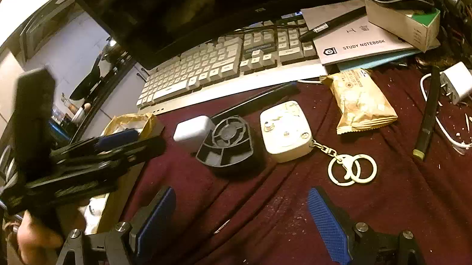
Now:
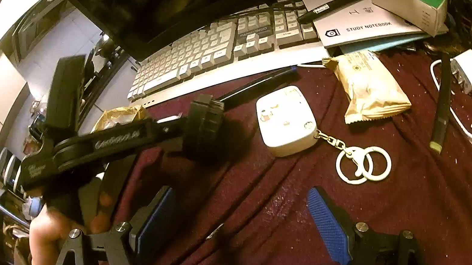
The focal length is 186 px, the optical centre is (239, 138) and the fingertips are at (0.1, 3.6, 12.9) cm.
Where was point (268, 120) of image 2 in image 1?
[270, 131]
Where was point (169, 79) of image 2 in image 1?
[179, 89]
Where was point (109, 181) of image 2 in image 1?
[120, 183]
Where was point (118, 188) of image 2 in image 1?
[128, 189]
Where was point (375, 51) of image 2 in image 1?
[368, 68]
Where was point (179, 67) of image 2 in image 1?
[188, 78]
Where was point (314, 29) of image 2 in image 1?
[314, 48]
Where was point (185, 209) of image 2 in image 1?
[194, 207]
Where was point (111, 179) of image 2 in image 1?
[122, 181]
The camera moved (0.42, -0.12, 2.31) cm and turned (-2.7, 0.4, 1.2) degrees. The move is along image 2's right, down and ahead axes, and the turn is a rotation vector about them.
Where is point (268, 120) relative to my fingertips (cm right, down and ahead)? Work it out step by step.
Same point in image 1: (270, 131)
Lens distortion: small
With the camera's turn undone = (270, 131) rotated by (2.7, -0.4, -1.2) degrees = (269, 122)
Shift in y = 122 - 120 = 2 px, too small to triangulate
Depth by eye ≈ 14.8 cm
Right of the camera = (x - centre x) · depth / focal length = (268 - 239) · 14.8 / 186 = 2.3 cm
Down from the camera = (y - centre y) · depth / focal length = (120 - 138) · 14.8 / 186 = -1.4 cm
From the fingertips = (right, down, depth) - fingertips = (2.3, -1.4, 14.8) - (0.1, 3.6, 12.9) = (2.2, -5.0, 1.9) cm
Between the fingers? no
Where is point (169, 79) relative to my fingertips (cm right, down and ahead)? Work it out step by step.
Same point in image 1: (179, 89)
Lens distortion: small
With the camera's turn undone = (179, 89) rotated by (2.7, -0.4, -1.2) degrees = (176, 81)
Shift in x = 176 - 169 = 7 px, too small to triangulate
Depth by eye ≈ 28.1 cm
Right of the camera ≈ -11.6 cm
Down from the camera ≈ -9.9 cm
From the fingertips = (right, down, depth) - fingertips = (-11.6, -9.9, 28.1) - (0.1, 3.6, 12.9) = (-11.7, -13.5, 15.2) cm
Between the fingers? no
